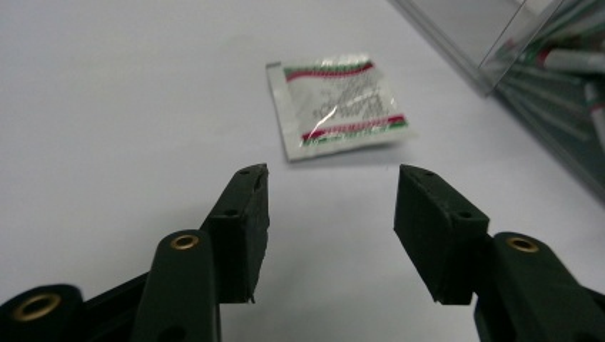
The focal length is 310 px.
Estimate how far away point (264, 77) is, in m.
0.20
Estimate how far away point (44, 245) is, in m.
0.12
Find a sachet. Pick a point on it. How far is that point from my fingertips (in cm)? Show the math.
Where the fingertips would meet: at (329, 191), depth ≈ 11.4 cm
Sachet: at (337, 106), depth ≈ 18.5 cm
Ahead = object depth - fingertip depth = 18.5 - 11.4 = 7.1 cm
Right of the fingertips ≈ 1.1 cm
Down from the fingertips ≈ -4.6 cm
Distance = √(ahead² + right² + down²) = √(7.1² + 1.1² + (-4.6)²) = 8.5 cm
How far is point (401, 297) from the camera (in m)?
0.13
